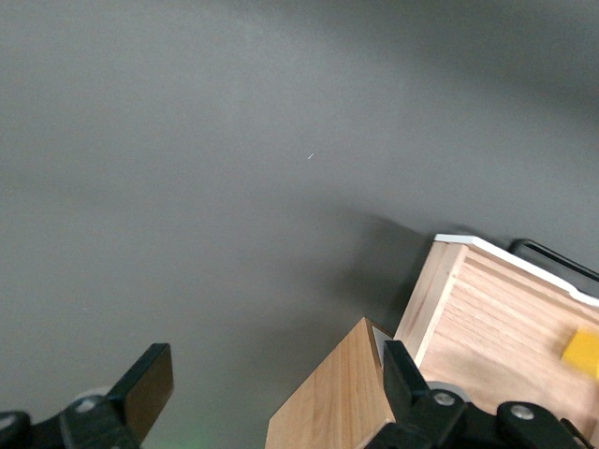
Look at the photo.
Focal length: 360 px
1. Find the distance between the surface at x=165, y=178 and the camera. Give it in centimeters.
Approx. 50.7 centimeters
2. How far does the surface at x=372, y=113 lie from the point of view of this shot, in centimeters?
Approx. 46.6 centimeters
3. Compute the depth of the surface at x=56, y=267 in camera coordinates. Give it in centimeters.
Approx. 55.9 centimeters
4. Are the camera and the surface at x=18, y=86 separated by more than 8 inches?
Yes
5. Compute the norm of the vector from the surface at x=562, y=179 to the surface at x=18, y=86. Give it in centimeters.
Approx. 73.5 centimeters
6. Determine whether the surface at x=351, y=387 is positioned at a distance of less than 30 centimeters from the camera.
No
